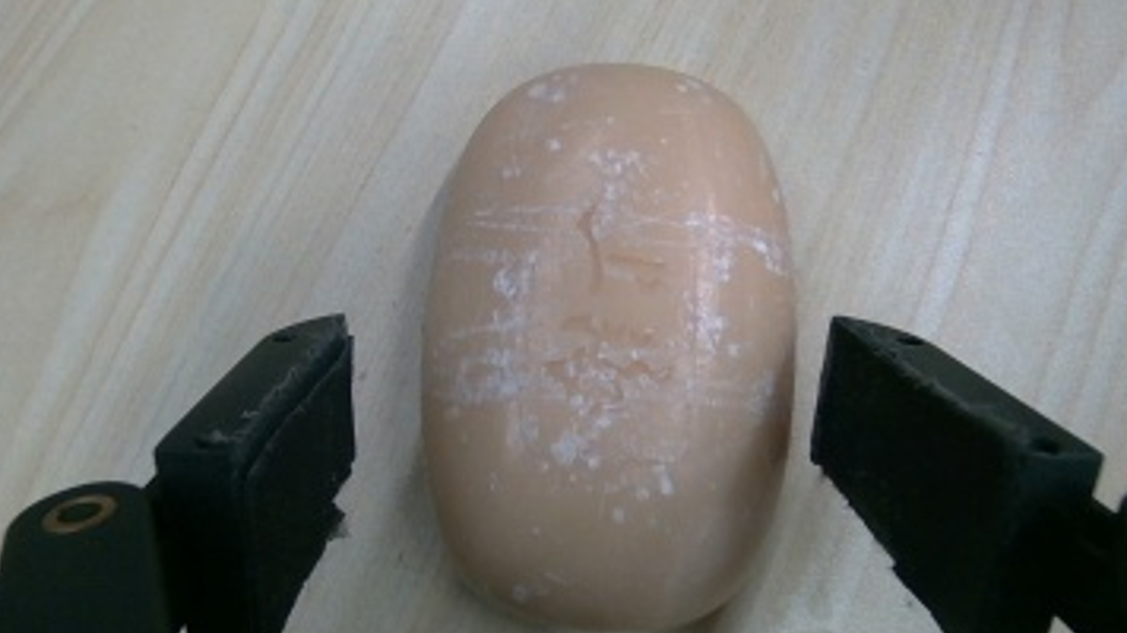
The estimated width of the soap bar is 0.056 metres.
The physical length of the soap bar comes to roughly 0.088 metres.
